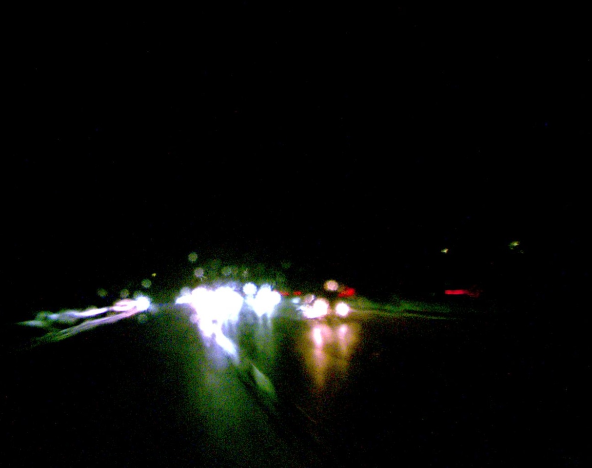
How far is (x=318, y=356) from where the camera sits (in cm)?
1144

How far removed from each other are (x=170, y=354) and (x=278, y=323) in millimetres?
12790

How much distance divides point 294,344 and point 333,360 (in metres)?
3.60

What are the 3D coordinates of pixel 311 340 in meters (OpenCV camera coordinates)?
(0.58, 3.60, 15.47)

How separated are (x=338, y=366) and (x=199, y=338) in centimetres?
695

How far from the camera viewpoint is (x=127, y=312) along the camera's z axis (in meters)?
27.0

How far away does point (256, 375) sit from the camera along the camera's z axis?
8.87 meters

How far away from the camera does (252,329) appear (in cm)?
2028

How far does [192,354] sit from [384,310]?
23.6m

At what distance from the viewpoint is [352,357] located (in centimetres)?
1132

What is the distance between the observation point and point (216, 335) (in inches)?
681

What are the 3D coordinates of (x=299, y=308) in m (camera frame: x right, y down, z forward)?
(0.30, 4.26, 26.50)

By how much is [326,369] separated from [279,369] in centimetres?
101

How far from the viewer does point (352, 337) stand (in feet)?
53.5

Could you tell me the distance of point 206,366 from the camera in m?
9.82

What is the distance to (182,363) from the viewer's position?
1026 centimetres

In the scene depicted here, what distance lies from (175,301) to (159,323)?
172 ft

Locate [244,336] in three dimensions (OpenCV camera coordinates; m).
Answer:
(-1.86, 3.88, 17.02)
